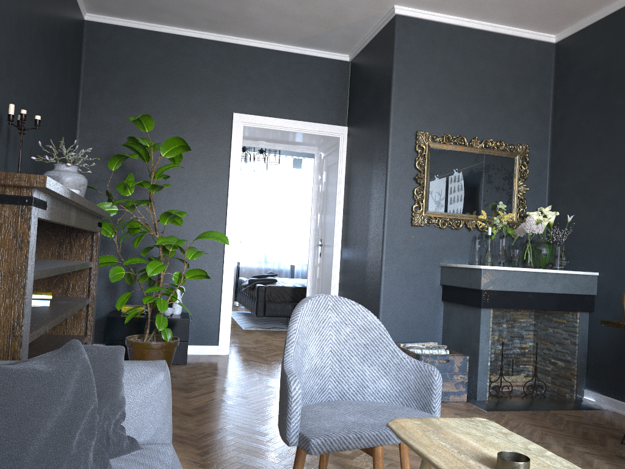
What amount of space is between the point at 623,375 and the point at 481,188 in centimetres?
174

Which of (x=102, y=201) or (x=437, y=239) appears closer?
(x=437, y=239)

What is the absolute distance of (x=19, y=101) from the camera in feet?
9.94

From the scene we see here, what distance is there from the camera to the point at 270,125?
5199 millimetres

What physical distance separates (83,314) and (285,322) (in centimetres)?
452

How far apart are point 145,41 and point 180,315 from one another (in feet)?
8.23

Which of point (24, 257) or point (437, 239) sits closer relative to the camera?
point (24, 257)

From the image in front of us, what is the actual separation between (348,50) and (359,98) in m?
0.57

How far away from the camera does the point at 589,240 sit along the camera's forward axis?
419 cm

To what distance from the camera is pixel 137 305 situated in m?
4.68

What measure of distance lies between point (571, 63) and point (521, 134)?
2.24 feet

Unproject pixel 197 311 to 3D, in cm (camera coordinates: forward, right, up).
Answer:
(504, -107, -64)

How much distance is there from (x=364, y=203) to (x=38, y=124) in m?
2.81

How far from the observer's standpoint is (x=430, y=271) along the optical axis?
14.4ft

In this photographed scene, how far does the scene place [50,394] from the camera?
3.67ft

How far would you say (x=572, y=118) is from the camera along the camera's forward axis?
4454 mm

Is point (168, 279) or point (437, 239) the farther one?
point (168, 279)

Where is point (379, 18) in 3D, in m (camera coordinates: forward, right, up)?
(4.55, 0.56, 1.89)

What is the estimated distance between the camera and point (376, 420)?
1.86m

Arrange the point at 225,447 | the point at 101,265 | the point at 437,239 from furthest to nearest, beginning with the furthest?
the point at 437,239 → the point at 101,265 → the point at 225,447

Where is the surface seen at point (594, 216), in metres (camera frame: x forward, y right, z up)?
(4.16, 2.17, 0.20)

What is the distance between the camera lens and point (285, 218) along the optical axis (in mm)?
9861

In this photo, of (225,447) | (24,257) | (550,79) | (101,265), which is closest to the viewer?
(24,257)
